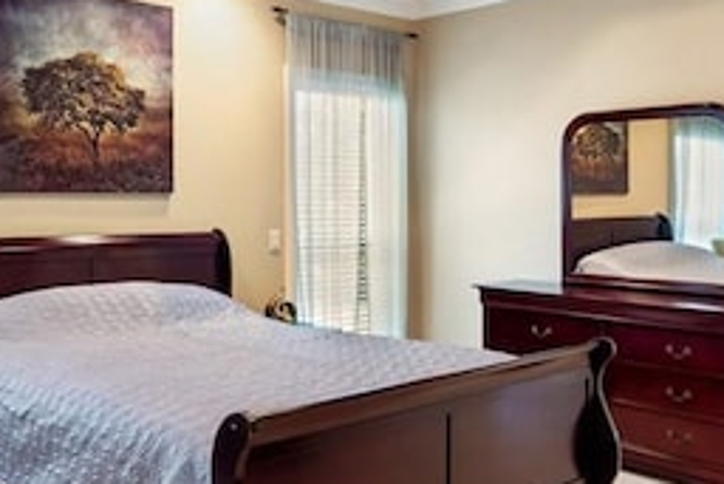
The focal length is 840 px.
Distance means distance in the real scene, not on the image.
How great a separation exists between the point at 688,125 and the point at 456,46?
1.68 m

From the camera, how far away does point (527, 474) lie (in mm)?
2858

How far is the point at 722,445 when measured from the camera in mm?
4147

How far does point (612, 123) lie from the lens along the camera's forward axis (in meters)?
4.96

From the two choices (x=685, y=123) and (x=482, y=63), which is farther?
(x=482, y=63)

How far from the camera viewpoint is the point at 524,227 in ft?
17.8

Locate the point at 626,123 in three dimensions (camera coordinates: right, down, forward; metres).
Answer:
(1.45, -0.67, 4.90)

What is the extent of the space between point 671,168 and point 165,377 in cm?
315

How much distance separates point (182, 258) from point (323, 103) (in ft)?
4.83

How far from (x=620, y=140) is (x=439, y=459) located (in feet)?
9.70

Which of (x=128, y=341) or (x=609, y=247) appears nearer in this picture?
(x=128, y=341)

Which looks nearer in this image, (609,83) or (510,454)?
(510,454)

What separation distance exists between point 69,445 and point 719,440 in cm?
304

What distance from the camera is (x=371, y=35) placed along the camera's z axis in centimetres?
553

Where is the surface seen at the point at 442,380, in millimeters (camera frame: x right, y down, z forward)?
(217, 395, 2467)

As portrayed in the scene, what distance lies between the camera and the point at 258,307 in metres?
5.05

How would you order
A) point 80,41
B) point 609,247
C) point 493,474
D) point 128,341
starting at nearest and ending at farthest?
point 493,474, point 128,341, point 80,41, point 609,247

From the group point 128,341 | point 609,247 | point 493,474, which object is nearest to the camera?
point 493,474

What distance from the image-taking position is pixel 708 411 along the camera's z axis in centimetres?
419

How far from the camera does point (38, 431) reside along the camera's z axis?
2.64 metres

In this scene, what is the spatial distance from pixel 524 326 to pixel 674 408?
0.89m

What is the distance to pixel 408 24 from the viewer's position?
19.3 ft

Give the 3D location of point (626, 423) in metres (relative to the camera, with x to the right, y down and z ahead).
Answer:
(1.31, 0.91, 4.50)
